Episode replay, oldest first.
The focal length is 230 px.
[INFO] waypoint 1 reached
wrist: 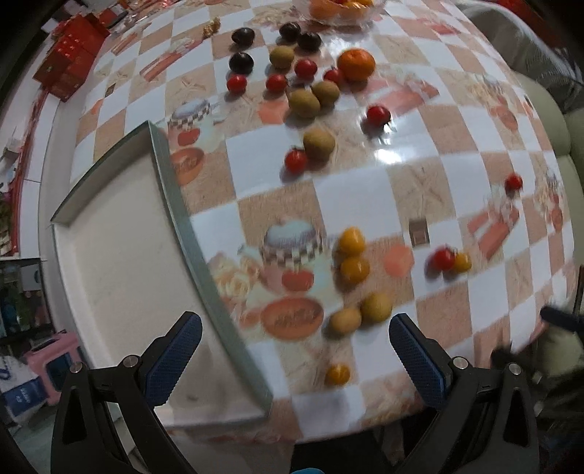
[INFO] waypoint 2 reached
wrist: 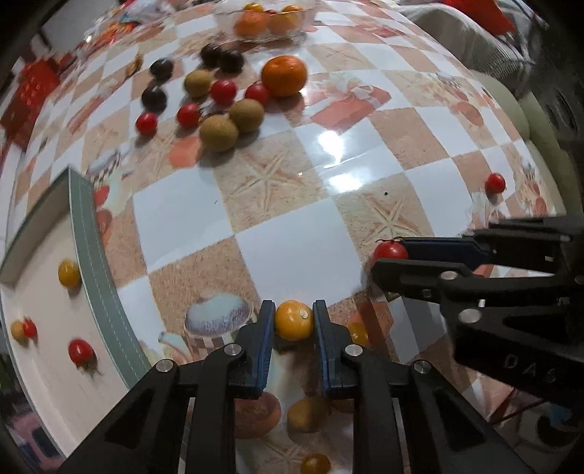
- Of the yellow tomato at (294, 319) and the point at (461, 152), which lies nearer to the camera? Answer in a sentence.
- In this photo, of the yellow tomato at (294, 319) and the point at (461, 152), the one closer to the camera is the yellow tomato at (294, 319).
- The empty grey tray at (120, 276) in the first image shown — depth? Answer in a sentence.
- The empty grey tray at (120, 276) in the first image shown sits 7.5 in from the camera.
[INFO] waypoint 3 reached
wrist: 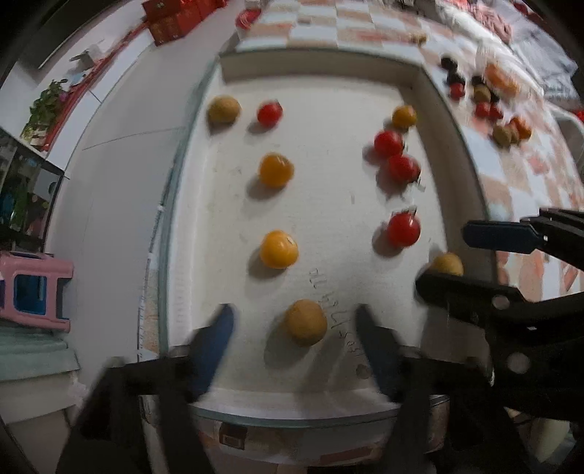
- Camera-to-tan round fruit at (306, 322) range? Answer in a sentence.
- The tan round fruit at (306, 322) lies at roughly 4.4 in from the camera.
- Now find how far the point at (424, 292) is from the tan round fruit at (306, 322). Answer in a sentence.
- distance from the tan round fruit at (306, 322) to the point at (424, 292) is roughly 2.5 in
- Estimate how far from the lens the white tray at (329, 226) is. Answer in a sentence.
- The estimated depth of the white tray at (329, 226) from the camera is 5.7 in.
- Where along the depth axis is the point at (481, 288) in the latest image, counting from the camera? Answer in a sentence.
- The camera depth at the point at (481, 288) in the latest image is 2.5 in.
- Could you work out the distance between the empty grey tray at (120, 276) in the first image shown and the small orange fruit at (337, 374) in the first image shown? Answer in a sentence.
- Taking depth into account, the empty grey tray at (120, 276) in the first image shown and the small orange fruit at (337, 374) in the first image shown are 9.4 in apart.
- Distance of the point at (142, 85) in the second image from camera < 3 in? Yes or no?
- No
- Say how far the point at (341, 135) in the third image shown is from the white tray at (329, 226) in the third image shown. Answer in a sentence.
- A straight line from the point at (341, 135) in the third image shown to the white tray at (329, 226) in the third image shown would be 3.1 in long.
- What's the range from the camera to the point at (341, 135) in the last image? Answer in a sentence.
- The camera is separated from the point at (341, 135) in the last image by 6.3 in.
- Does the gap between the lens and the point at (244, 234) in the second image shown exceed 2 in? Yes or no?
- Yes
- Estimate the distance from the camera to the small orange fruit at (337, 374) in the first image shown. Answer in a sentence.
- The depth of the small orange fruit at (337, 374) in the first image shown is 6.7 in.
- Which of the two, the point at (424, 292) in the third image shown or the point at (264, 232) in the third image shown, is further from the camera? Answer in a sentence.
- When the point at (424, 292) in the third image shown and the point at (264, 232) in the third image shown are compared by camera distance, the farther is the point at (264, 232) in the third image shown.
